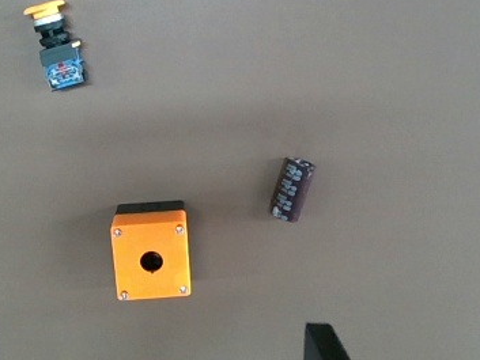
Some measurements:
How far in the gripper's pointing direction does the orange box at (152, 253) lie beyond the fingertips in cm? Answer: 34.4 centimeters
For a straight-on approach to the orange-capped button, what lateral and vertical repositioning does the gripper need first in cm? Answer: 10.8 centimeters left and 10.8 centimeters up
you're the gripper. is the small dark block less than 70 centimeters from your fingertips? (Y/N) Answer: Y
What's the along-axis gap between the gripper tips and the orange-capped button in cm? Answer: 33.9 centimeters
lateral delta fingertips to the orange box
(Unit: cm) Answer: 2.2 centimeters left
